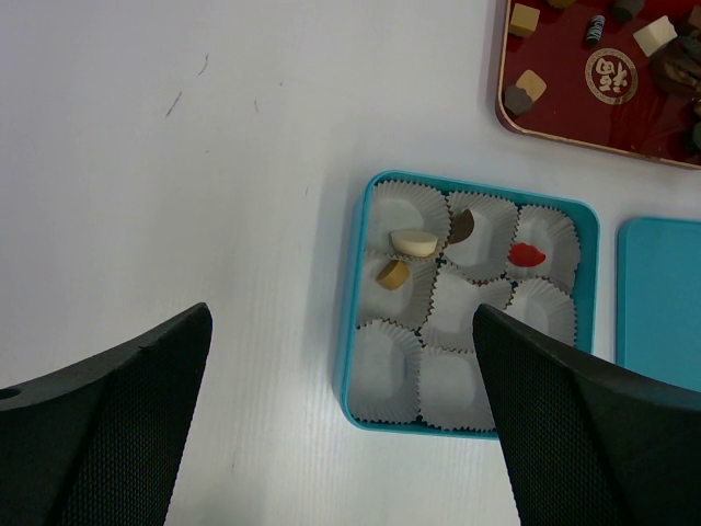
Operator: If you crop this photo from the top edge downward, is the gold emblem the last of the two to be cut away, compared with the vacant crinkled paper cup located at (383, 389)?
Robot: No.
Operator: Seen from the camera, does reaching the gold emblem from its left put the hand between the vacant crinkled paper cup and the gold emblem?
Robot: Yes.
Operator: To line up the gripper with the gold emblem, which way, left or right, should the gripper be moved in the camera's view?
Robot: Right.
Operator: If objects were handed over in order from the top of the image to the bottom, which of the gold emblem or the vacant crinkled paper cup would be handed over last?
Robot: The vacant crinkled paper cup.
